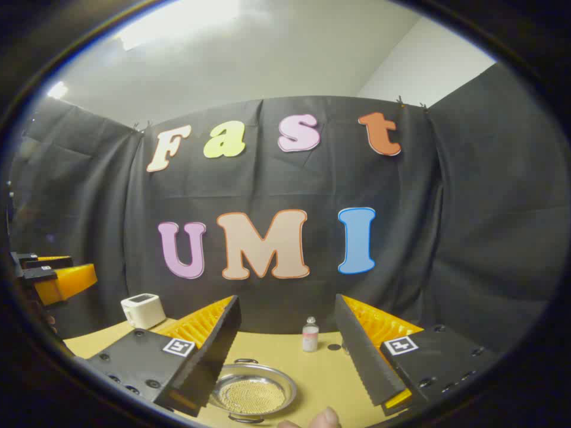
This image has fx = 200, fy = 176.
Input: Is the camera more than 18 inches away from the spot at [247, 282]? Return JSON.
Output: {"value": true}
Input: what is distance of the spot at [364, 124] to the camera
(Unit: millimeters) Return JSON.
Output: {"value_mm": 852}
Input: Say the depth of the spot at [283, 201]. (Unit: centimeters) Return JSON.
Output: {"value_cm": 80.7}
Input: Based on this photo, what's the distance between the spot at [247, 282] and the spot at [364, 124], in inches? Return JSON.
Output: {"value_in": 41.7}
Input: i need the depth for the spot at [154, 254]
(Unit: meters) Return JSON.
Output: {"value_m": 0.766}
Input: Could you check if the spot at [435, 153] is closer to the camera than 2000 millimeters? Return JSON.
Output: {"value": true}
